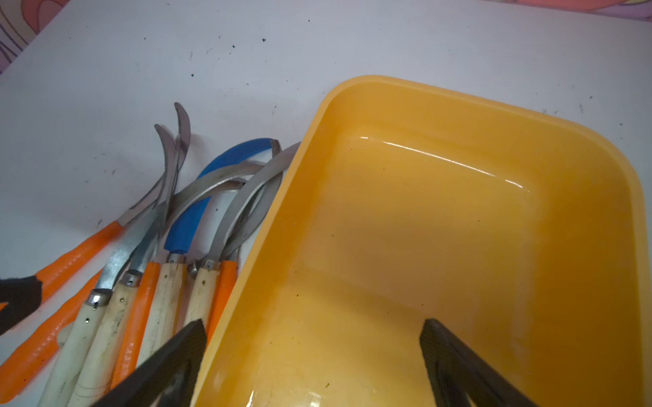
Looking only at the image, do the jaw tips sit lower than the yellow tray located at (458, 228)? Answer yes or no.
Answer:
yes
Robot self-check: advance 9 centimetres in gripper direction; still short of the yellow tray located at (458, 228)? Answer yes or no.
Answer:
yes
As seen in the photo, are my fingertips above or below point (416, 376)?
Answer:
above
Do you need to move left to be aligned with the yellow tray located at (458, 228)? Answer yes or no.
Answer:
no
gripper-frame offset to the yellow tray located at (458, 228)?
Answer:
right: 14.4 centimetres, then down: 3.7 centimetres, then forward: 13.5 centimetres
